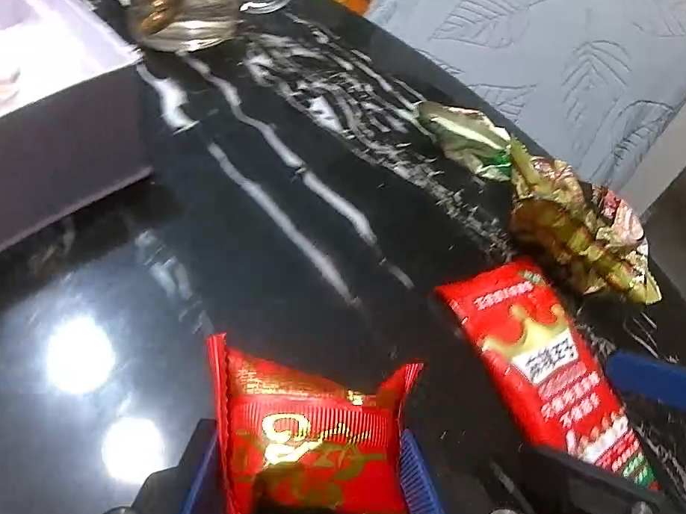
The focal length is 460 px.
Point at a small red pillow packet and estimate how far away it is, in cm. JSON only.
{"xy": [300, 440], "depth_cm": 10.1}
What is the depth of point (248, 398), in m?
0.109
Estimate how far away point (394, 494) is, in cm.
10.7
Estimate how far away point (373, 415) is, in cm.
10.7
